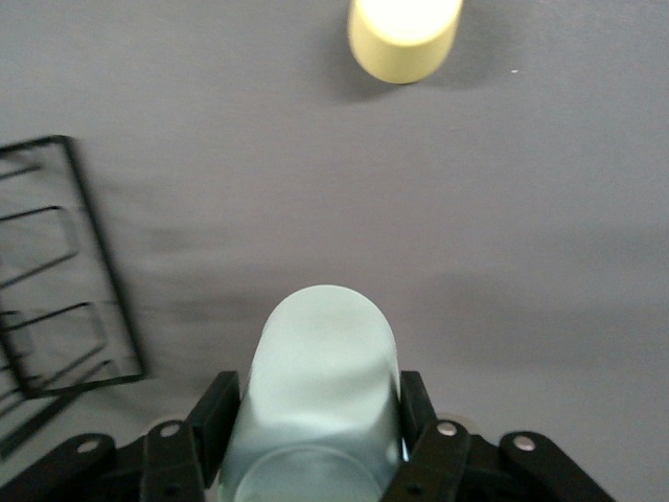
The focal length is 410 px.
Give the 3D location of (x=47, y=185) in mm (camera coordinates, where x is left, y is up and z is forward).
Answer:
(248, 57, 343)

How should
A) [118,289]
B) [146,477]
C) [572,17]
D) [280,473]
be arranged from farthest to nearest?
[118,289] → [572,17] → [280,473] → [146,477]

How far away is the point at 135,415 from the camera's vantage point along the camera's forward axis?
40.1 cm

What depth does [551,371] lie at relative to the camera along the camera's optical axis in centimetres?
35.9

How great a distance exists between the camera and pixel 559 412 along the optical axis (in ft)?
1.21

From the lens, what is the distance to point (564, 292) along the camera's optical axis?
1.112ft

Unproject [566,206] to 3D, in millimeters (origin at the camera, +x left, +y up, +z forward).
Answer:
(-182, 37, 320)

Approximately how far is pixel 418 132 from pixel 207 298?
0.753 ft

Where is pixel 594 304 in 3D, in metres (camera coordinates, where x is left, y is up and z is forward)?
(-0.218, -0.044, 0.340)

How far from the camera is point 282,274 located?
35.2 cm

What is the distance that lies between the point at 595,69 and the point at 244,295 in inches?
12.90

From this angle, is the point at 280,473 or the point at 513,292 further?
the point at 513,292

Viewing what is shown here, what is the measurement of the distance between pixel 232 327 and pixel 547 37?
343mm

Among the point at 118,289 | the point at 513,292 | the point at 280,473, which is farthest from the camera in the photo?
the point at 118,289

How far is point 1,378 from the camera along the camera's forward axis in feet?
1.30

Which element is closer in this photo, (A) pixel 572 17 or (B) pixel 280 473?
(B) pixel 280 473

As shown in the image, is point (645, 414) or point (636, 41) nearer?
point (636, 41)

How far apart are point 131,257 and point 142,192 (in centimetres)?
6.0

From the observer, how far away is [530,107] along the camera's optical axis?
11.90 inches

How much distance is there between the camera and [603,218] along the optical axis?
32.1cm

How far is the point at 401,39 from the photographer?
0.23 m

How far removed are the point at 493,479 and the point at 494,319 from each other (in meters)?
0.27

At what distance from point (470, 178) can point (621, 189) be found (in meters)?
0.12
